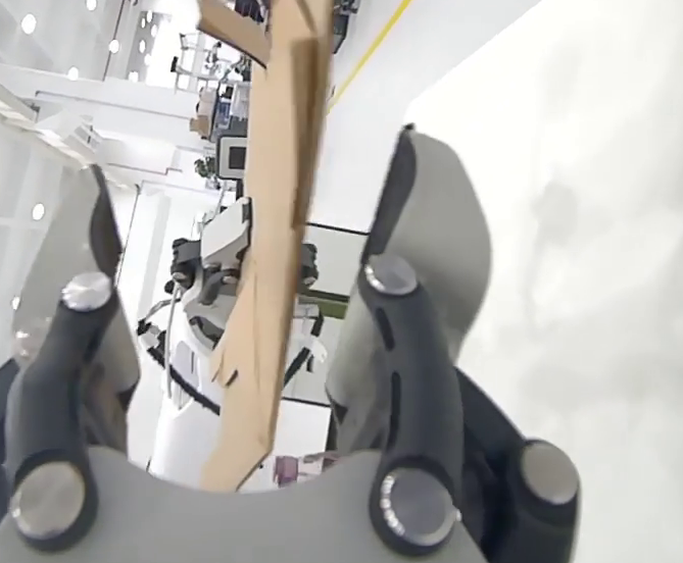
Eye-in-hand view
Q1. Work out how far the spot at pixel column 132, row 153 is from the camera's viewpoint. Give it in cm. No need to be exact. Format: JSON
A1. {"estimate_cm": 618}

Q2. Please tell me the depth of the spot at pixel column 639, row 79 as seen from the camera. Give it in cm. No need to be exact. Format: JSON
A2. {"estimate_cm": 31}

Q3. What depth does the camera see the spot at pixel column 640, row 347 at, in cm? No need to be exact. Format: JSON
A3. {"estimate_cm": 31}

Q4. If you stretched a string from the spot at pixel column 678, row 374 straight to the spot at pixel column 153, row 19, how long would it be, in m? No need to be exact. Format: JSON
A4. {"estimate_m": 7.30}

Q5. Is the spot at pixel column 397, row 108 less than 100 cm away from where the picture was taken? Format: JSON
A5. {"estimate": false}

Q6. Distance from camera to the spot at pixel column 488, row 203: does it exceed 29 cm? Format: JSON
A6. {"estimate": true}

